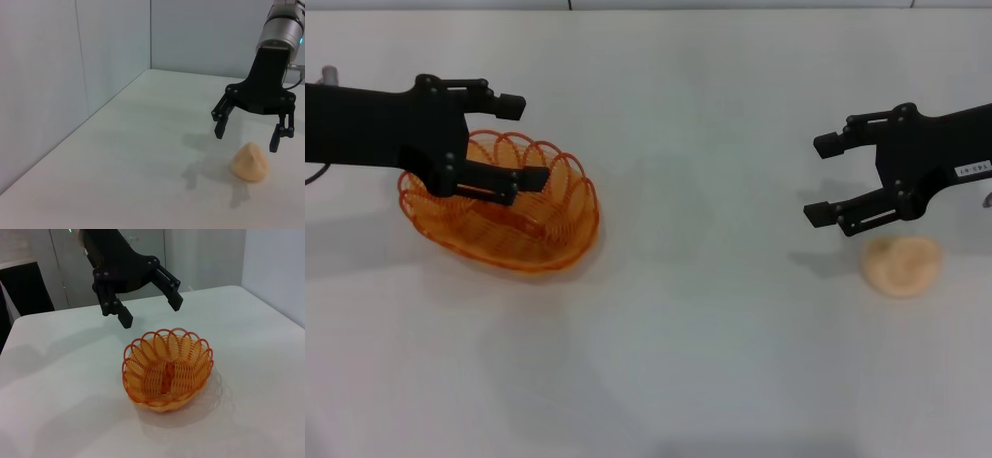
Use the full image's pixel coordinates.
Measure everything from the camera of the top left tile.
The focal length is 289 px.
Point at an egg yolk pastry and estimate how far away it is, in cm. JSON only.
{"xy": [250, 162], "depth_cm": 44.3}
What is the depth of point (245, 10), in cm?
78.1
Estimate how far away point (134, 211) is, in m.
0.403
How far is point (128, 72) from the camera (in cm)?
78.2
